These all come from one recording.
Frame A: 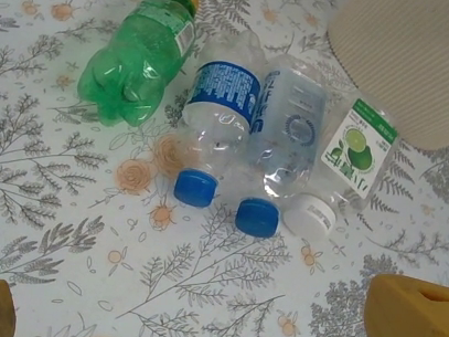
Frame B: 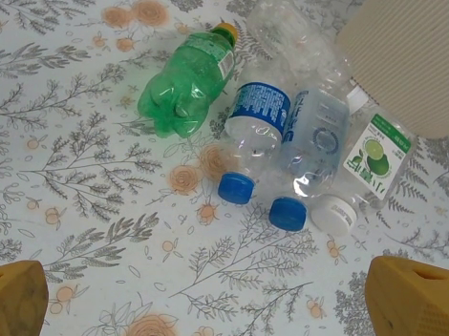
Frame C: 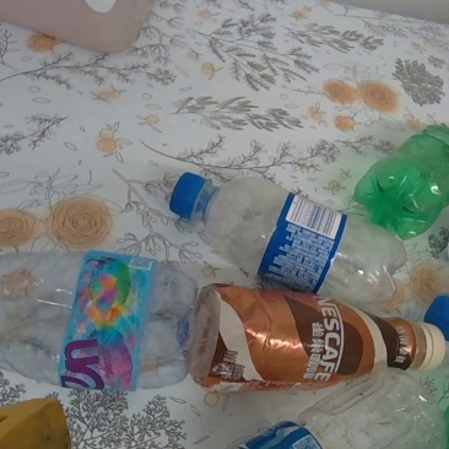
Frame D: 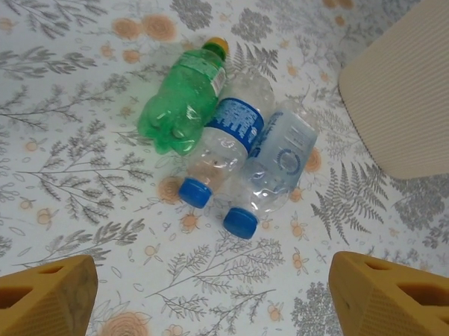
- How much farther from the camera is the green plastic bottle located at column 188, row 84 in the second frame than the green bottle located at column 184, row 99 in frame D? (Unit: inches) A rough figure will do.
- 2 in
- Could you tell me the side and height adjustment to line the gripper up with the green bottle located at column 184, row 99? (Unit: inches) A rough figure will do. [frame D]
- left 1 in; up 0 in
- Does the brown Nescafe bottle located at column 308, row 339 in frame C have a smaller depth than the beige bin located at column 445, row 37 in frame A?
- yes
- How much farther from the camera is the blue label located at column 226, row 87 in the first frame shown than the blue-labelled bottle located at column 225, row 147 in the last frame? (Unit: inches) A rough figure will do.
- 2 in
